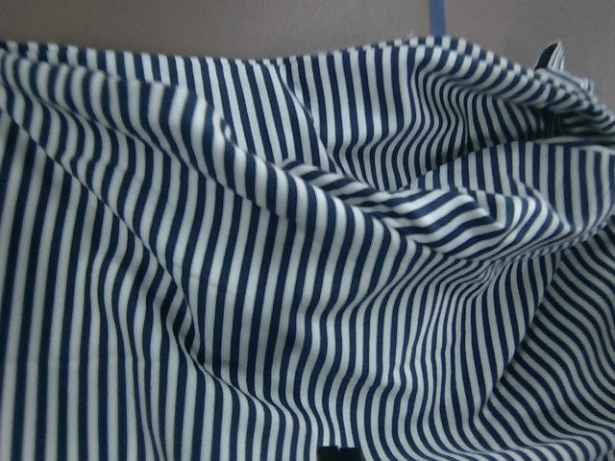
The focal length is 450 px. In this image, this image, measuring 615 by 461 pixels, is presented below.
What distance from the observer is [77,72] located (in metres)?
0.172

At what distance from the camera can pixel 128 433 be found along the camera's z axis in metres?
0.179

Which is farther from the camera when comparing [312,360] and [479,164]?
[479,164]

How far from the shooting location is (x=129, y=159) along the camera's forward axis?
0.594 feet

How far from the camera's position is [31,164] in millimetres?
173

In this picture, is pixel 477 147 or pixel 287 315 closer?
pixel 287 315

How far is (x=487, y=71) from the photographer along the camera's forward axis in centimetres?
22.3

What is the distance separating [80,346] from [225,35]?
14.4 cm

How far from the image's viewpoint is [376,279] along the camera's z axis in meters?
0.202

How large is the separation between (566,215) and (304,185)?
0.459 feet

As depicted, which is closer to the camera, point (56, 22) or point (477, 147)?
point (56, 22)

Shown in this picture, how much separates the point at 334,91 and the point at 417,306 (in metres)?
0.110

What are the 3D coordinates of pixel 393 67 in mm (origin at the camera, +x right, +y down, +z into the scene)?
(41, -80, 215)

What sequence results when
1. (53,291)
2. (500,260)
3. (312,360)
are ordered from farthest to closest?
(500,260), (312,360), (53,291)

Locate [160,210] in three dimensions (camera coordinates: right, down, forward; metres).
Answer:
(-0.060, -0.009, 0.183)

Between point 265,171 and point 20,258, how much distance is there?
0.100 m

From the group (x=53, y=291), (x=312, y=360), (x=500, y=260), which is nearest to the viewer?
(x=53, y=291)

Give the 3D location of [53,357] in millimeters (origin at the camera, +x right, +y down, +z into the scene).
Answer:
(-98, 48, 172)

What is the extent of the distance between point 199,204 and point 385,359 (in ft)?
0.364

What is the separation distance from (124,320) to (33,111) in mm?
89

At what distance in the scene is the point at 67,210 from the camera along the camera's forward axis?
0.176 metres

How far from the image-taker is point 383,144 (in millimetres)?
217

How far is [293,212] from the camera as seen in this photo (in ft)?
0.623
